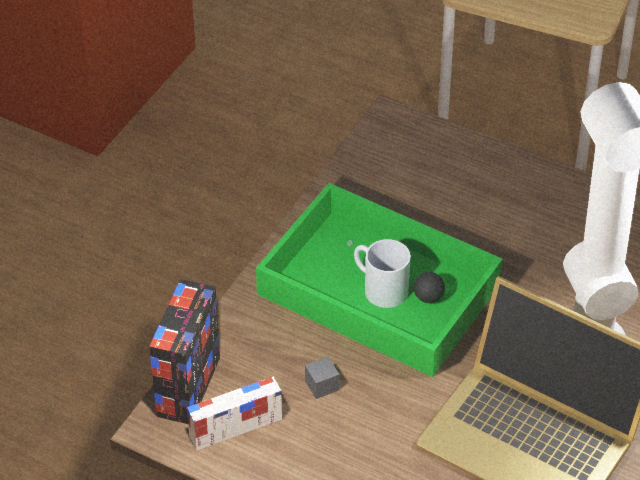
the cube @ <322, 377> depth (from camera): 3.43 metres
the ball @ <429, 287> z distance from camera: 3.56 metres
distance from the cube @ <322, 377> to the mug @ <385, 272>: 0.24 metres
